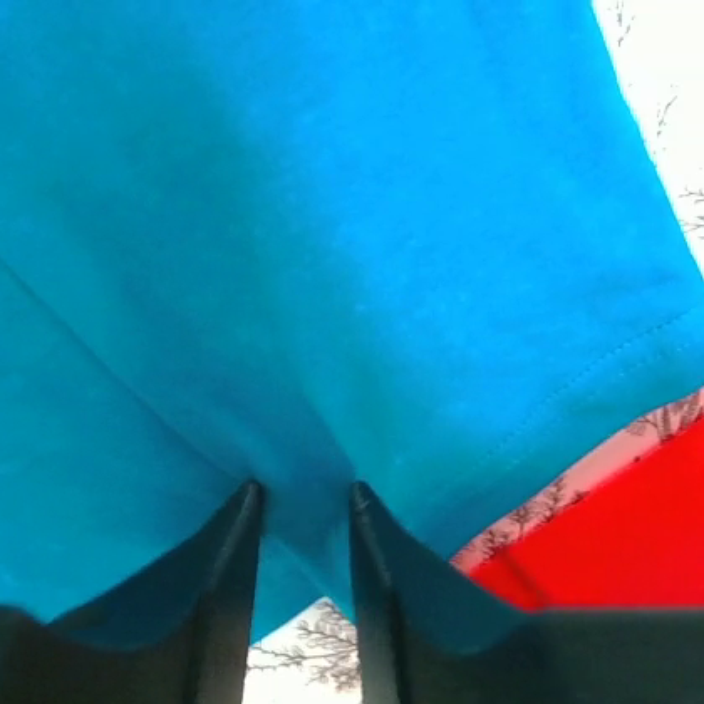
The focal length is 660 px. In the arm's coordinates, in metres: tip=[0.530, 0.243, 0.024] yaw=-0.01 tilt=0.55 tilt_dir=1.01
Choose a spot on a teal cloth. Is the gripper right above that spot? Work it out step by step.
Teal cloth: pixel (116, 258)
Spot straight below the gripper: (297, 485)
Gap right in the picture ~ -0.035 m
Gap up in the picture ~ 0.054 m
Picture right, in the arm's axes = (cos(yaw), sin(yaw)) = (cos(-0.01), sin(-0.01)) = (1.000, -0.010)
Picture up, in the arm's axes = (-sin(yaw), cos(yaw)) = (0.010, 1.000)
Move = gap right * picture right + gap up * picture up = -0.035 * (1.000, -0.010) + 0.054 * (0.010, 1.000) = (-0.034, 0.054) m
New position = tip + move = (0.530, 0.243) + (-0.034, 0.054) = (0.496, 0.297) m
Length of the move = sqrt((-0.034)**2 + 0.054**2) = 0.064 m
Lined up (within 0.02 m)? 0.064 >= 0.02, so no
